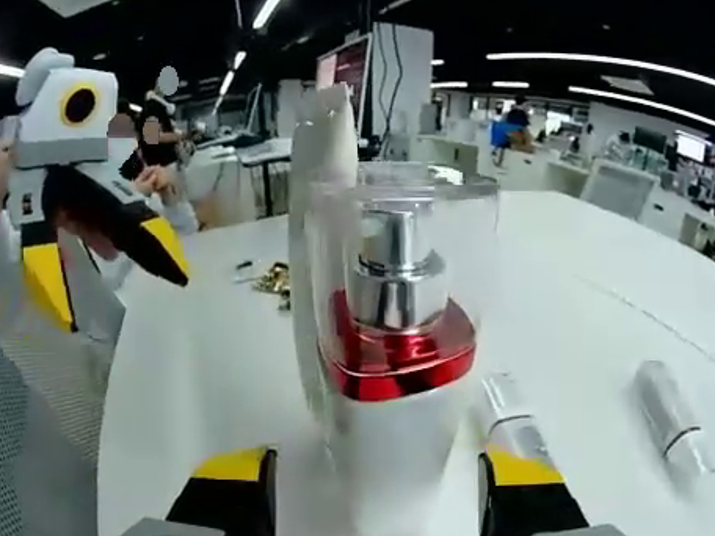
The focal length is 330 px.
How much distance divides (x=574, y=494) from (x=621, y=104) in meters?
6.12

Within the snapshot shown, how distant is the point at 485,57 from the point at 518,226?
564.3cm

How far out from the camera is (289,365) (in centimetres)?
25.6

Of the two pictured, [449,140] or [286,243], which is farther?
[449,140]

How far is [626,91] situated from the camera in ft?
11.43

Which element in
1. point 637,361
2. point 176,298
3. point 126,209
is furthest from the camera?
point 176,298

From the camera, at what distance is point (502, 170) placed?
267.9cm

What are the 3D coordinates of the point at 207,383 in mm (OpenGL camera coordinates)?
(-123, -90, -236)

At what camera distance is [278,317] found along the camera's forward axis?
0.32m

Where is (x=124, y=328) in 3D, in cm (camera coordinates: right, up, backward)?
(-26.8, -6.1, -30.5)

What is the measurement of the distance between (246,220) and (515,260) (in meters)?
1.69

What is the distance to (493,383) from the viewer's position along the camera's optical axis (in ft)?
0.64

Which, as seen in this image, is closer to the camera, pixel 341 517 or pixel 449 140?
pixel 341 517

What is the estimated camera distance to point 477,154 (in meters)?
3.15

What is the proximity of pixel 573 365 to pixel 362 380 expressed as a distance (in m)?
0.26

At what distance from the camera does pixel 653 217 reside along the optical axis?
4.640ft

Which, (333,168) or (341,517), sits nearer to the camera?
(333,168)

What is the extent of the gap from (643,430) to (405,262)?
25.9 cm

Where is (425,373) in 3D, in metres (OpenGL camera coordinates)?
(0.015, -0.023, -0.069)

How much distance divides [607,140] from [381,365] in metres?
5.96

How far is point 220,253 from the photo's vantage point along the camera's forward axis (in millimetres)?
485

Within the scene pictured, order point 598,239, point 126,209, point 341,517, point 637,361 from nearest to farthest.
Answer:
point 341,517, point 126,209, point 637,361, point 598,239

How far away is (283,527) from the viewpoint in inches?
5.25
